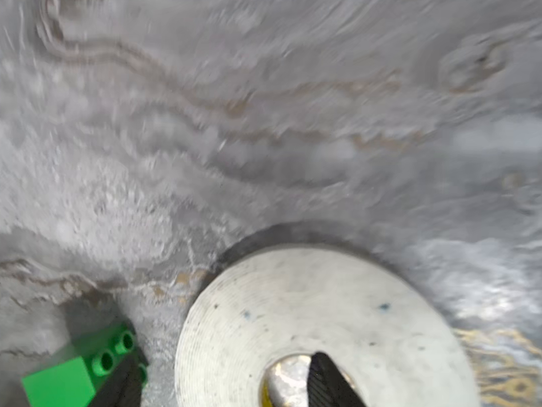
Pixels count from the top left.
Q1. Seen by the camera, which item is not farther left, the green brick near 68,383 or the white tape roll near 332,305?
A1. the white tape roll

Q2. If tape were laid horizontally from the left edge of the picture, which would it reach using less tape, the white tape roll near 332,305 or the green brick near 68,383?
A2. the green brick

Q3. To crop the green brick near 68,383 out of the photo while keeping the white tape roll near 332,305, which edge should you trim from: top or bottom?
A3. bottom

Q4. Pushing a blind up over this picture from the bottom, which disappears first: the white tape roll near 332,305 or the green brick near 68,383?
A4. the green brick

